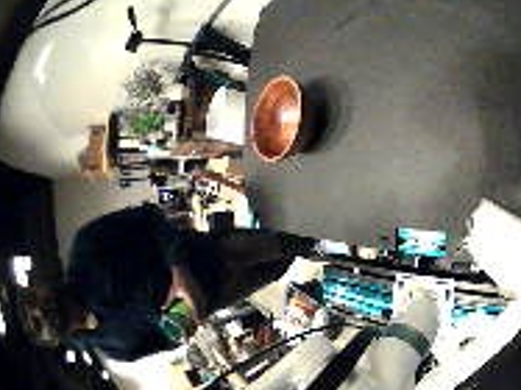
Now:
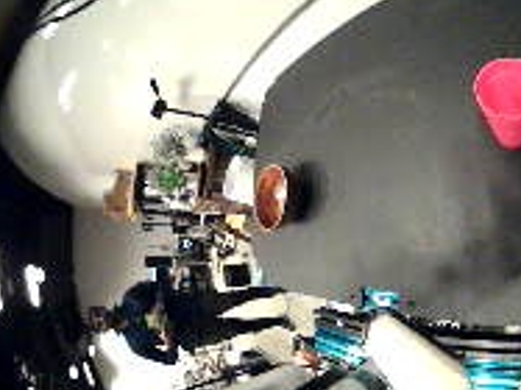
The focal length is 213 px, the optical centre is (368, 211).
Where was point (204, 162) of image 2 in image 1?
[184, 100]
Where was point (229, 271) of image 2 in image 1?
[213, 220]
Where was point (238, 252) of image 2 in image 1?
[221, 198]
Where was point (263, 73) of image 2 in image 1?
out of view
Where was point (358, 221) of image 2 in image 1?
[392, 148]
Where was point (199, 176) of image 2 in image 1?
[178, 116]
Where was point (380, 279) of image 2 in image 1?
[418, 217]
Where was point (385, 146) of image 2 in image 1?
[432, 62]
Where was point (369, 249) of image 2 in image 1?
[406, 181]
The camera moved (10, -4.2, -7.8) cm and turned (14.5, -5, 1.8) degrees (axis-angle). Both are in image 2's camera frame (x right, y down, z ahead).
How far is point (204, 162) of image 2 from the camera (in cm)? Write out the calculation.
Same point in image 1: (184, 100)
Lens distortion: too large to triangulate
Depth ≈ 127.7 cm
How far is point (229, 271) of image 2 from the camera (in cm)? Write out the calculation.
Same point in image 1: (213, 220)
Lens distortion: too large to triangulate
Depth ≈ 253.1 cm
